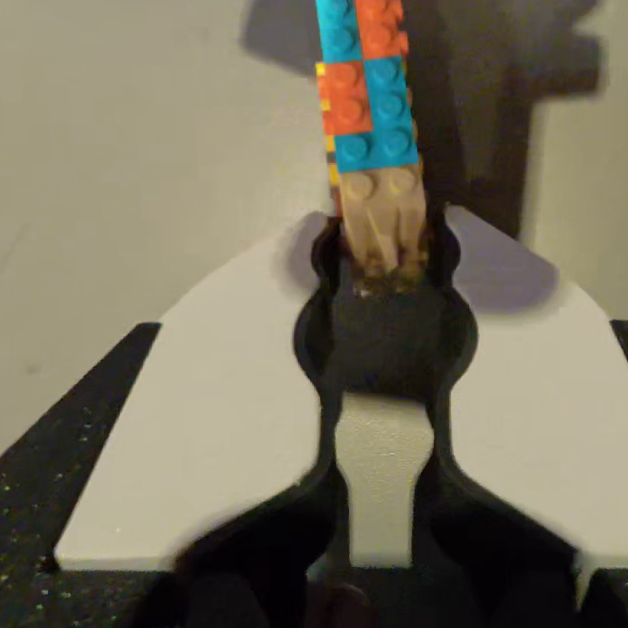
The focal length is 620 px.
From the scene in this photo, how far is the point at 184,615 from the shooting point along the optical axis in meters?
0.070

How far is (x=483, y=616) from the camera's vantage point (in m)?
0.135

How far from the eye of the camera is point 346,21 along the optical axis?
123mm

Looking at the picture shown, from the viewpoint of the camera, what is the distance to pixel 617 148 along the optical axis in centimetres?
15.2

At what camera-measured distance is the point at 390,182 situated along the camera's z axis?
11.5 cm

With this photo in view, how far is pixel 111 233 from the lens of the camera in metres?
0.161

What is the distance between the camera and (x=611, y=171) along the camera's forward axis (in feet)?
0.494
